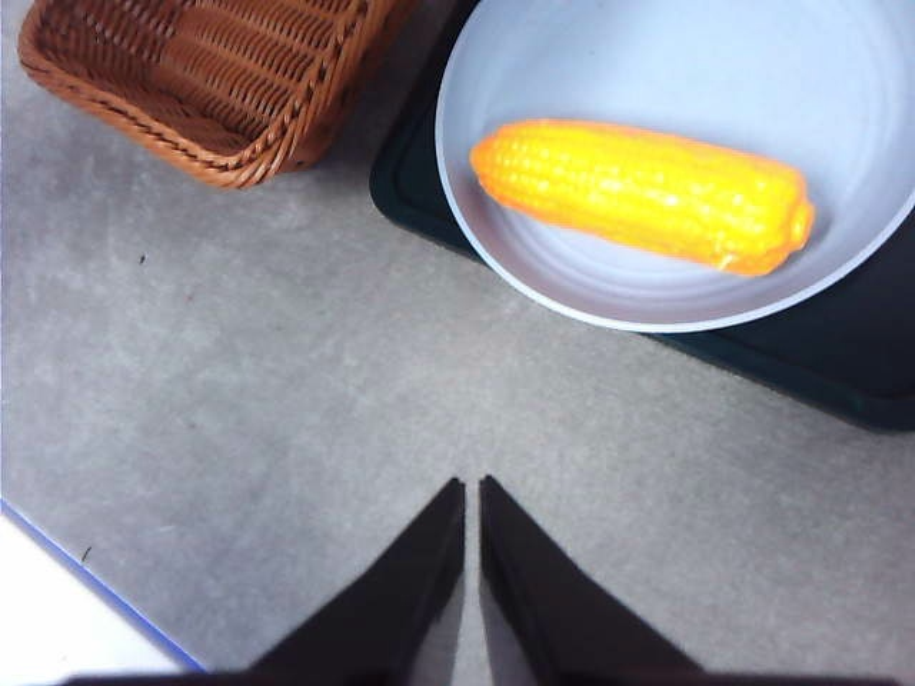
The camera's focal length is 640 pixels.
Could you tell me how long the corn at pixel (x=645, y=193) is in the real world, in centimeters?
Around 13.6 centimeters
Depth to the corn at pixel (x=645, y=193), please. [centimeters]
Around 24.1 centimeters
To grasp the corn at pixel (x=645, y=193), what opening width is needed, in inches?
Around 1.7 inches
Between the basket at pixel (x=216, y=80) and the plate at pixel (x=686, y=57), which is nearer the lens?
The plate
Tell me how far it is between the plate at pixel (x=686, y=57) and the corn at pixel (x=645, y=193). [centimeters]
Around 9.3 centimeters
